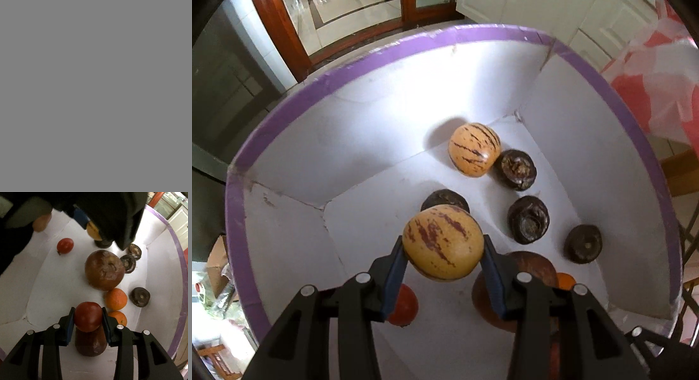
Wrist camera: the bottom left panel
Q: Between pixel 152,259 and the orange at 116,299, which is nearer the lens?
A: orange at 116,299
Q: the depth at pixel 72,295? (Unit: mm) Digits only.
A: 164
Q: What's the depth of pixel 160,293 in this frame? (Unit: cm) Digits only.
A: 13.6
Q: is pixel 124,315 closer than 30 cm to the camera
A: yes
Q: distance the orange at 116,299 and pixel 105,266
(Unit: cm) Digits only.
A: 5.9
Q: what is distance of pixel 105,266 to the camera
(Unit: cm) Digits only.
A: 12.3
